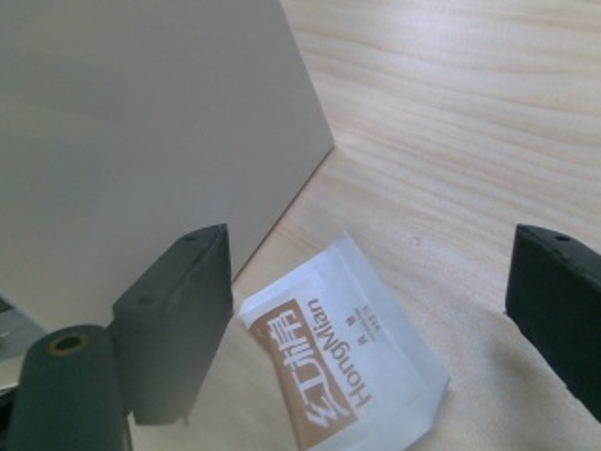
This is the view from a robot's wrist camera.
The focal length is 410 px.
1. What is the distance between the box wall at x=113, y=132 and the white sachet at x=344, y=363, measured point to point? (in centimetres)
Looks like 9.5cm.
2. What's the distance to the table at x=539, y=113 from the camera position? (in centimetres)
Roughly 15.6cm from the viewpoint.
3. Estimate depth: the spot at x=278, y=333. (in centimetres)
Around 14.5cm.
4. How much distance lies between the table at x=539, y=113 and the spot at x=42, y=335, point to point? (in centimetres)
That's roughly 19.0cm.
5. closer one? the box wall at x=113, y=132 / the white sachet at x=344, y=363
the box wall
6. Say which is more distant from the camera: the spot at x=139, y=61 or the spot at x=554, y=333.
The more distant is the spot at x=139, y=61.
7. distance from camera to the spot at x=323, y=49? (in centimetres)
Roughly 22.3cm from the viewpoint.
